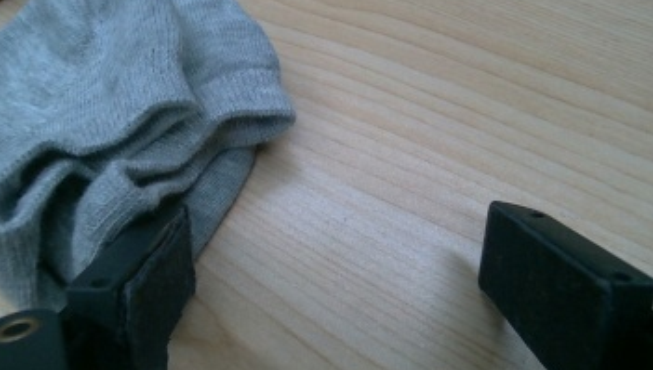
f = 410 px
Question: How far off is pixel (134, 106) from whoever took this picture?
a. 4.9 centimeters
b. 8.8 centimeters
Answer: b. 8.8 centimeters

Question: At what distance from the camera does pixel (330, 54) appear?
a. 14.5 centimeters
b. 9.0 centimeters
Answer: a. 14.5 centimeters

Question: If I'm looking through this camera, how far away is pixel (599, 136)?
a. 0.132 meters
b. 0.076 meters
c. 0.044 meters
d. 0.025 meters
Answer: a. 0.132 meters

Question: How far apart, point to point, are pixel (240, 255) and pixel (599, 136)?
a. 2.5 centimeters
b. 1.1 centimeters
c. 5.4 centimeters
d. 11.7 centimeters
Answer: d. 11.7 centimeters

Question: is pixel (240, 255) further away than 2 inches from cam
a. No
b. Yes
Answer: b. Yes

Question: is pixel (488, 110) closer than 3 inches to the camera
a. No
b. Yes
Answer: a. No

